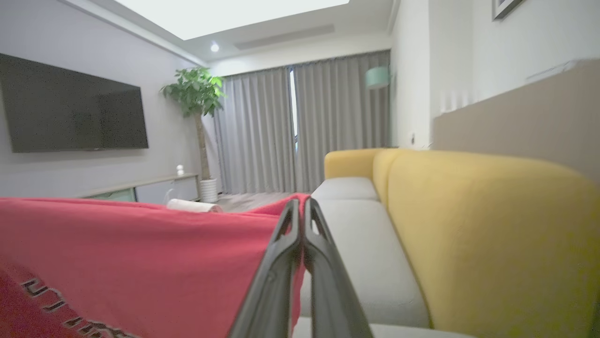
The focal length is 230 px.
Prompt: Looking at this photo, what's the depth of the yellow backrest near 468,226?
a. 0.47 meters b. 0.99 meters
Response: a.

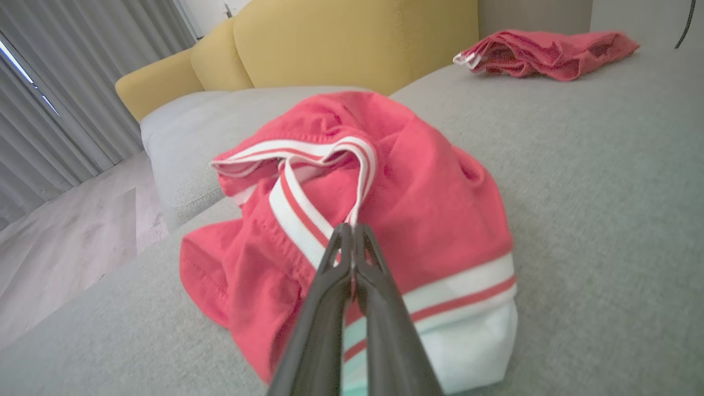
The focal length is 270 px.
Prompt: Looking at this photo, what's the depth of the garment near 440,187?
a. 0.06 meters b. 0.12 meters
Response: b.

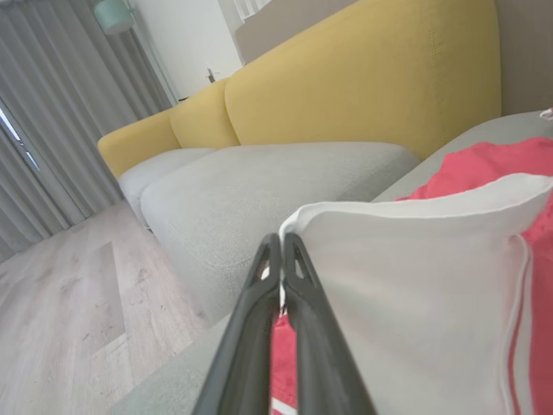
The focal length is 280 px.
Prompt: Looking at this photo, what's the depth of the wooden floor near 56,323?
a. 1.18 meters b. 2.07 meters
Response: a.

